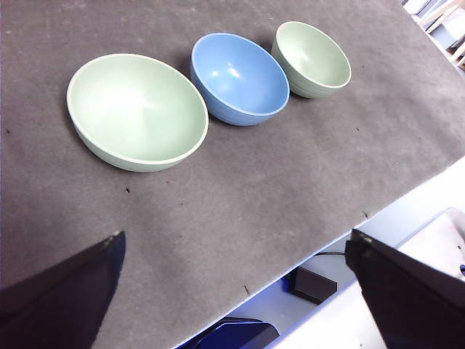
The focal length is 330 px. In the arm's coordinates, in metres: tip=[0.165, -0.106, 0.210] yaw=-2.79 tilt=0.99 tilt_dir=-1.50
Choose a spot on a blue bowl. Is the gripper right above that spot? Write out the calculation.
Blue bowl: pixel (241, 83)
Spot straight below the gripper: (147, 332)
Gap right in the image ≈ 0.087 m
Gap up in the image ≈ 0.335 m
Image right, in the arm's axes = (cos(yaw), sin(yaw)) = (cos(-2.79), sin(-2.79)) = (-0.939, -0.344)
Image up, in the arm's axes = (-sin(yaw), cos(yaw)) = (0.344, -0.939)
Move = gap right × image right + gap up × image up = 0.087 × (-0.939, -0.344) + 0.335 × (0.344, -0.939) = (0.034, -0.344) m
New position = tip + move = (0.165, -0.106) + (0.034, -0.344) = (0.199, -0.450) m
Length of the move = √(0.034² + (-0.344)²) = 0.346 m
Lined up (within 0.02 m)? 0.346 ≥ 0.02, so no
